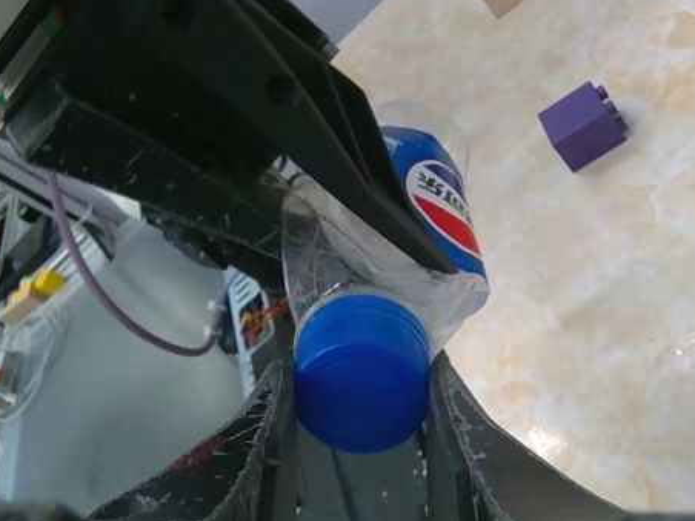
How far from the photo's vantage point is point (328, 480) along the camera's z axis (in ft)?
1.416

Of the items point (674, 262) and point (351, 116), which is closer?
point (351, 116)

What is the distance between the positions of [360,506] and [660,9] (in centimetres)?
38.2

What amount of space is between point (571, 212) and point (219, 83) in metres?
0.298

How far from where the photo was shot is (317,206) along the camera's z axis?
199 mm

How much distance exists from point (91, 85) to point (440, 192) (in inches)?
4.98

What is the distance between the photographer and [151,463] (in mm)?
575

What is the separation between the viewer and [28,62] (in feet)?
0.519

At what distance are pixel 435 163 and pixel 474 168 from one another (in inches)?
9.37

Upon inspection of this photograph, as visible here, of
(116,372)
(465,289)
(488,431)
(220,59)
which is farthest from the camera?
(116,372)

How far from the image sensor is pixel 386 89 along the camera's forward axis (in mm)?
612

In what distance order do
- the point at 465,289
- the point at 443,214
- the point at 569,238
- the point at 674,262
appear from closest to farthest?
the point at 465,289 → the point at 443,214 → the point at 674,262 → the point at 569,238

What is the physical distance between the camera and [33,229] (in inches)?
41.04

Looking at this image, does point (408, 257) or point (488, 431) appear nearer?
point (488, 431)

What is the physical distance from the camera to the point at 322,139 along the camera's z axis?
0.601 ft

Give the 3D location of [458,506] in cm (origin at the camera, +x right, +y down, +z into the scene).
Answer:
(1.4, 3.0, 7.9)

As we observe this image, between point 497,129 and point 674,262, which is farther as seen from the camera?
point 497,129

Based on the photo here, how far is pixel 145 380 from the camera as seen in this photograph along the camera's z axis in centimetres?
64.6

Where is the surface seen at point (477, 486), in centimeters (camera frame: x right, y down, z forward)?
(1.6, 2.8, 8.0)

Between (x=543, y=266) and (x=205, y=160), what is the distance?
0.896 feet

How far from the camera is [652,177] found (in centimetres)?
38.4

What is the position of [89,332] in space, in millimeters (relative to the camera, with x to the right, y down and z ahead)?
(-291, 83, 769)

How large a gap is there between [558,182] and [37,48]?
0.343m
